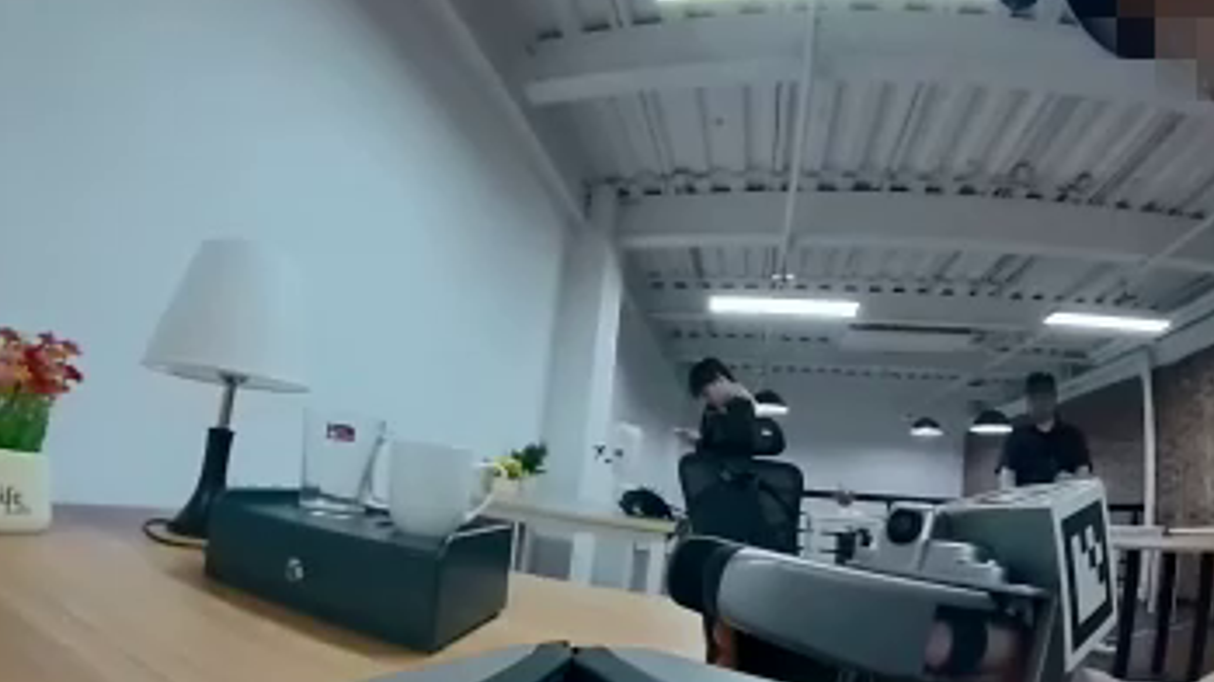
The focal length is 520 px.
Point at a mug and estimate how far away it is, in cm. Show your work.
Location: (433, 485)
Edge pixels: (387, 488), (481, 488)
Size in pixels = 481 - 387 = 94 px
True size ≈ 8.2 cm
Distance from the camera = focal length × true size / size in pixels = 520 × 8.2 / 94 = 45.4 cm
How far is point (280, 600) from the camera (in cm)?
38.2
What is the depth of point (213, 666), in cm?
25.1
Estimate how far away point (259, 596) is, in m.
0.389
